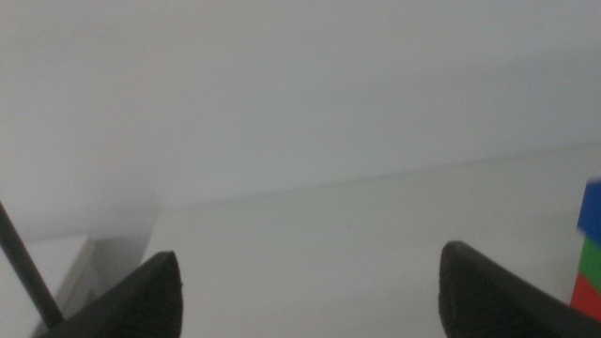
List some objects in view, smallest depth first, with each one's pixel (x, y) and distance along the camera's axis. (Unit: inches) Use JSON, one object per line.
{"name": "blue block", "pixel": [590, 217], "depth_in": 14.4}
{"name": "green block", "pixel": [590, 261], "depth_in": 15.0}
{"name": "red block", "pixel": [585, 299], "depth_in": 15.5}

